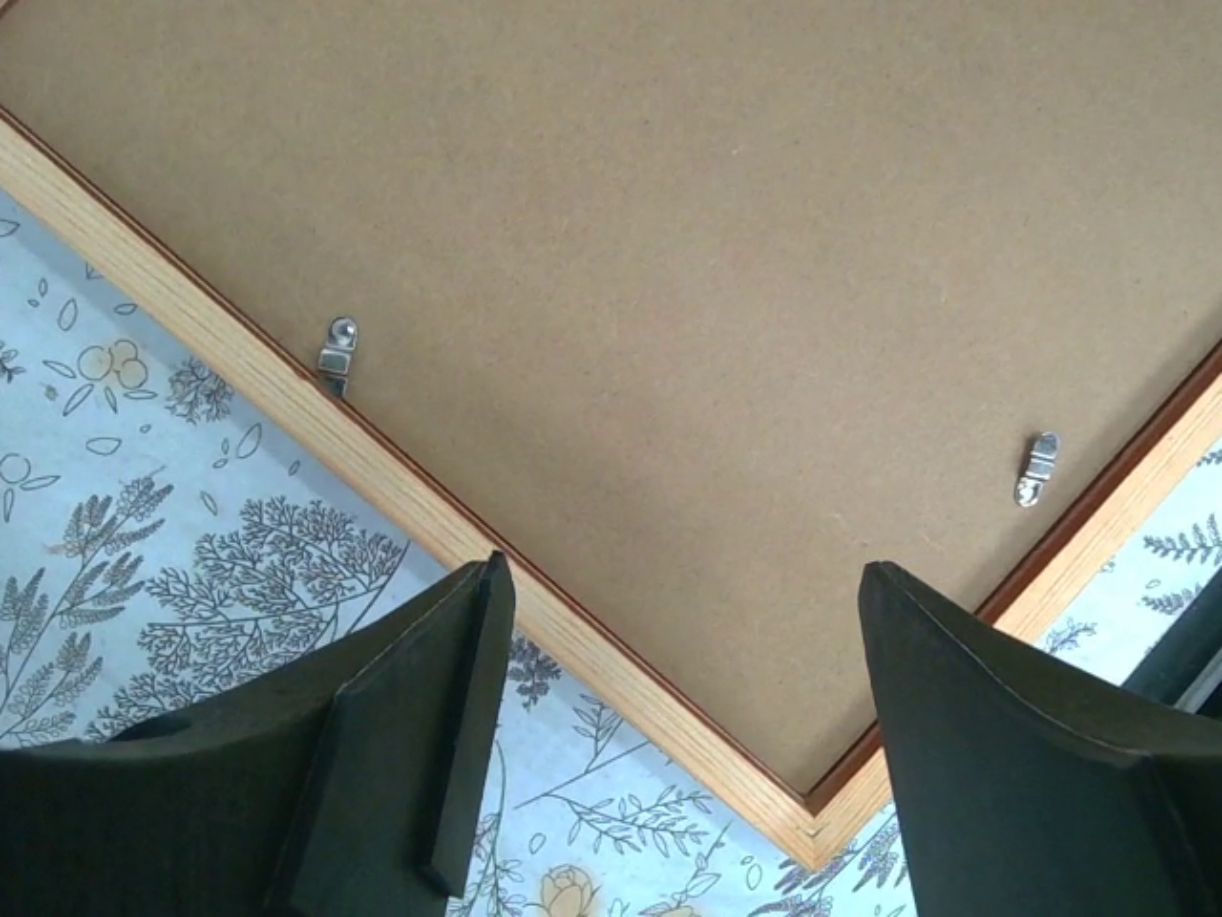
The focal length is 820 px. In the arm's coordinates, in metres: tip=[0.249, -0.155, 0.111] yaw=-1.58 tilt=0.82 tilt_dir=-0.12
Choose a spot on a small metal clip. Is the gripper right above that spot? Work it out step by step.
Small metal clip: pixel (1047, 447)
Where the gripper would land: (653, 511)
Offset right in the picture ≈ 0.120 m
Offset up in the picture ≈ 0.018 m
Picture right, in the arm's axes = (cos(yaw), sin(yaw)) = (cos(-1.58), sin(-1.58)) = (-0.009, -1.000)
Picture up, in the arm's axes = (-sin(yaw), cos(yaw)) = (1.000, -0.009)
Move = offset right × picture right + offset up × picture up = 0.120 × (-0.009, -1.000) + 0.018 × (1.000, -0.009) = (0.017, -0.120) m
Goal = tip + move = (0.249, -0.155) + (0.017, -0.120) = (0.266, -0.275) m
Distance to move = √(0.017² + (-0.120)²) = 0.121 m
Lined up (within 0.02 m)? 0.121 ≥ 0.02, so no
